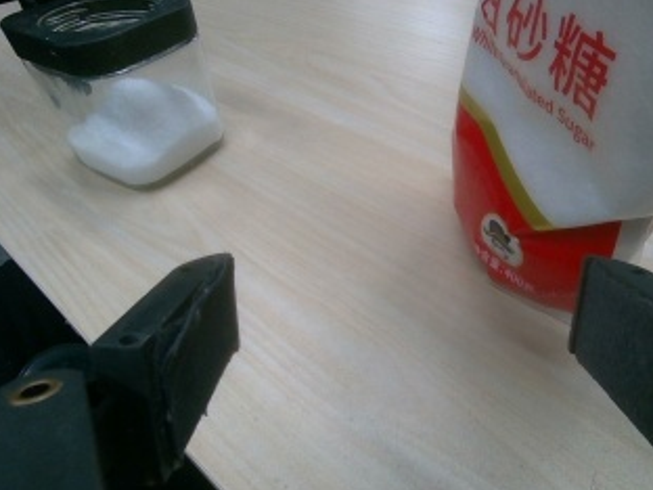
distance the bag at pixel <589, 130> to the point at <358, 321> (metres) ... 0.112
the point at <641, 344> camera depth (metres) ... 0.074
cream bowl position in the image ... No cream bowl in view.
